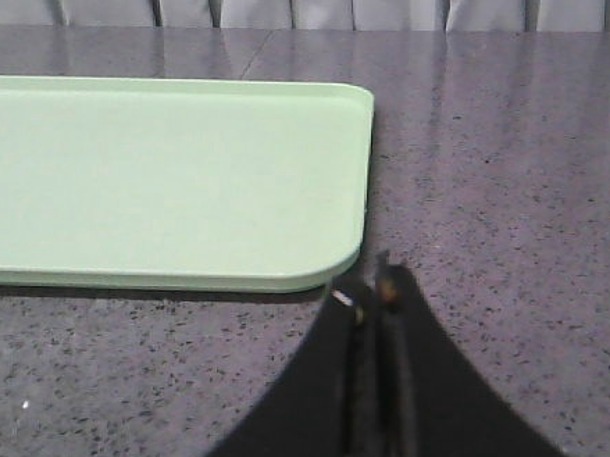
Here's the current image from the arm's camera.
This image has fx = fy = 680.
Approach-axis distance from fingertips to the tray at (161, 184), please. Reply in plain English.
25.4 cm.

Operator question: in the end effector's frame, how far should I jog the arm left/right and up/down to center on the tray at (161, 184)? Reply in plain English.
The gripper should go 11.7 cm left and 9.0 cm down.

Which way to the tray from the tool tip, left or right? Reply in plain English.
From what I can see, left.

